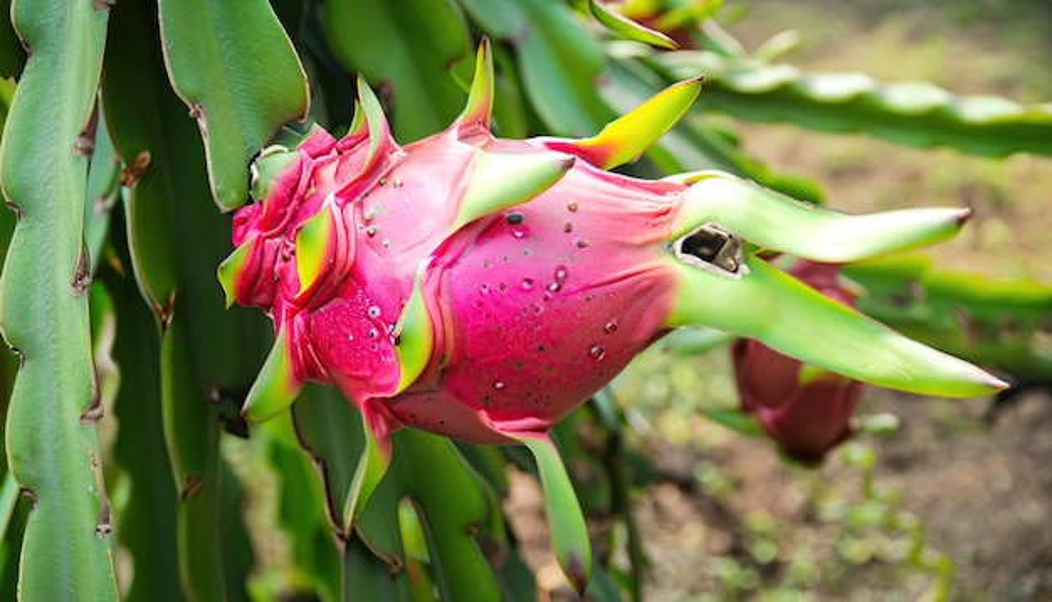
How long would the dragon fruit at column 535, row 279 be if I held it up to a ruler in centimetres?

21.0 centimetres

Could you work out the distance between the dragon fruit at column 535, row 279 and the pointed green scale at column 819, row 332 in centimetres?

7.8 centimetres

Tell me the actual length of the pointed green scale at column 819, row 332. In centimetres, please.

8.4 centimetres

